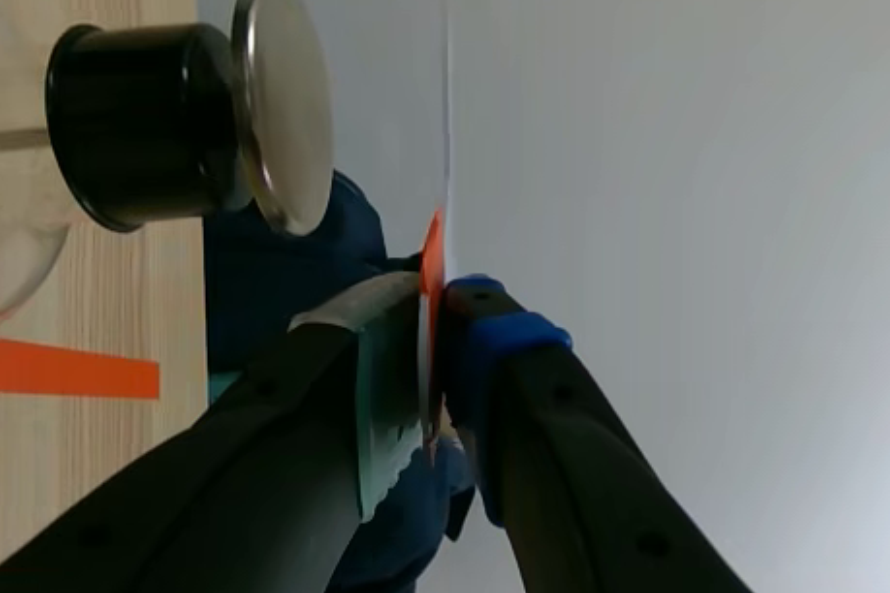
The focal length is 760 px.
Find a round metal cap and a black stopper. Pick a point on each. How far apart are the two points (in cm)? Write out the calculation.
Round metal cap: pixel (284, 105), depth: about 13.9 cm
Black stopper: pixel (136, 99), depth: about 12.9 cm
Offset across the image: about 2.2 cm
Depth offset = 13.9 - 12.9 = 1.0 cm
Total distance = sqrt(offset across the image^2 + depth offset^2) = sqrt(2.2^2 + 1.0^2) = 2.4 cm
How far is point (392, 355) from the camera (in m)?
0.109
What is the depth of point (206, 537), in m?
0.067
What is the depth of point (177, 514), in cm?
6.6
